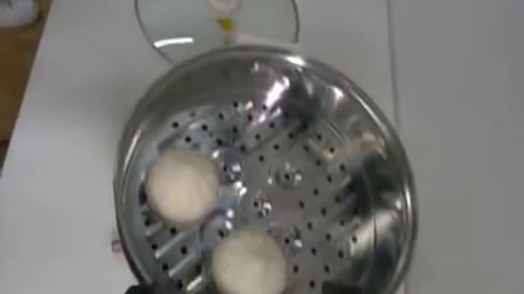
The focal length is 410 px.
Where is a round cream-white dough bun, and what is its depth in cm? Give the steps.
Pixel: (184, 184)
Edge pixels: (182, 148), (182, 223)
Size in pixels = 223 - 148 = 75 px
True size ≈ 7.4 cm
Distance = focal length × true size / size in pixels = 410 × 7.4 / 75 = 40.5 cm
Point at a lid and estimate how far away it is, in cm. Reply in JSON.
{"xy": [189, 28], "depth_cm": 68.7}
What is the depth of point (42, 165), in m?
0.570
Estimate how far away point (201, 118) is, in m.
0.476
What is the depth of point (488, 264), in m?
0.484
